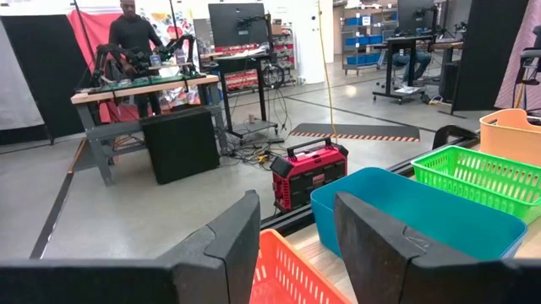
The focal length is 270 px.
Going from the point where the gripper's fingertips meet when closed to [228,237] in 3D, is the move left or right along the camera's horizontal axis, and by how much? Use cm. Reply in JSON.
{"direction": "left", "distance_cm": 2.1}

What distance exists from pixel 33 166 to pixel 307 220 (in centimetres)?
407.6

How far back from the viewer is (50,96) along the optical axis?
3.684 meters

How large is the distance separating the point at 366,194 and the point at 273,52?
2788 millimetres

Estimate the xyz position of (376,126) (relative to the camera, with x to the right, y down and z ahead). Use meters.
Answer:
(1.251, -0.342, 3.299)

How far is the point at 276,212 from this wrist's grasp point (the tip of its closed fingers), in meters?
1.802

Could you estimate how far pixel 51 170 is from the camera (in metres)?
3.066

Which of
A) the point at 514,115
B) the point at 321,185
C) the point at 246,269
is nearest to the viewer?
the point at 246,269

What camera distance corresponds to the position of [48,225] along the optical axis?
2.036 metres

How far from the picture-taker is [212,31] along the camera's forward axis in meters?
2.810

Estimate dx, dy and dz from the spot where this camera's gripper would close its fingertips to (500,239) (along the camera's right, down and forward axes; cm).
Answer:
(21.9, 6.6, 16.2)

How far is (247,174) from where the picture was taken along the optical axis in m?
2.478

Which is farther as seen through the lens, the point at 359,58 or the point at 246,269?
the point at 359,58

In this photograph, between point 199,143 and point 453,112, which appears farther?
point 453,112

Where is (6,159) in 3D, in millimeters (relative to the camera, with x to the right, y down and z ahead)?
(-3546, 61, 3606)

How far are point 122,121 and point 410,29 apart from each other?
12.980 feet

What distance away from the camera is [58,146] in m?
3.951

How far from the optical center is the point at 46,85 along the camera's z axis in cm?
363.2

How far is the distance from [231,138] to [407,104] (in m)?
2.675

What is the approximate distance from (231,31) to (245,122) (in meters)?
1.143

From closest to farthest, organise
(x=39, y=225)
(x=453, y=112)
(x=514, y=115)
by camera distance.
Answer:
1. (x=514, y=115)
2. (x=39, y=225)
3. (x=453, y=112)

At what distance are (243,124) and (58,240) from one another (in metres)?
2.210

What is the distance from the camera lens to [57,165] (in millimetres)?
3191

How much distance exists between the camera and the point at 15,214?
2.231 meters

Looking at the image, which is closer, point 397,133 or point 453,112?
point 397,133

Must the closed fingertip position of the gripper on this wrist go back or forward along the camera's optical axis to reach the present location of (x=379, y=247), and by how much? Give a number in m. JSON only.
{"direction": "back", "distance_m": 0.040}

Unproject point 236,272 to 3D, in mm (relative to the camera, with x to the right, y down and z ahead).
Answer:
(-9, 29, 67)
